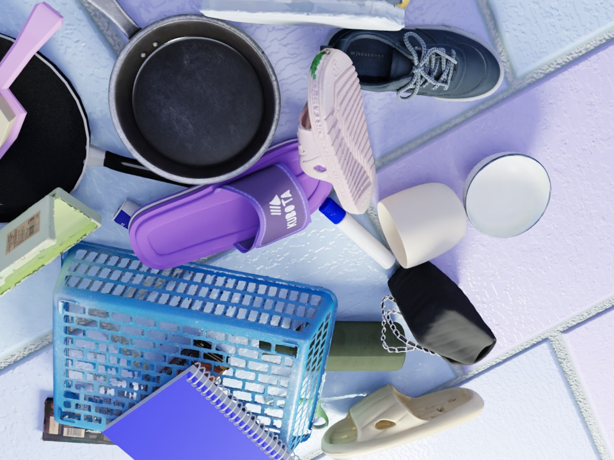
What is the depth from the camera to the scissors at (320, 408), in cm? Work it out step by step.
Edge pixels: (311, 428), (366, 394)
Actual size parallel to the image plane ≈ 9.7 cm
Size in the image = √((366 - 311)² + (428 - 394)²) = 65 px
Focal length ≈ 590 px
Depth = focal length × actual size / size in the image = 590 × 9.7 / 65 = 88.0 cm
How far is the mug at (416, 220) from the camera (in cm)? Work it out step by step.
Edge pixels: (385, 237), (462, 205)
Actual size parallel to the image plane ≈ 11.2 cm
Size in the image = √((462 - 385)² + (237 - 205)²) = 83 px
Depth = focal length × actual size / size in the image = 590 × 11.2 / 83 = 79.6 cm
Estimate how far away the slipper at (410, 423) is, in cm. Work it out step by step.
Edge pixels: (321, 443), (481, 397)
Actual size parallel to the image plane ≈ 25.7 cm
Size in the image = √((481 - 321)² + (443 - 397)²) = 166 px
Depth = focal length × actual size / size in the image = 590 × 25.7 / 166 = 91.3 cm
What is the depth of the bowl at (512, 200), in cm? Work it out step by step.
Edge pixels: (462, 195), (550, 195)
Actual size parallel to the image plane ≈ 11.8 cm
Size in the image = 550 - 462 = 88 px
Depth = focal length × actual size / size in the image = 590 × 11.8 / 88 = 79.1 cm
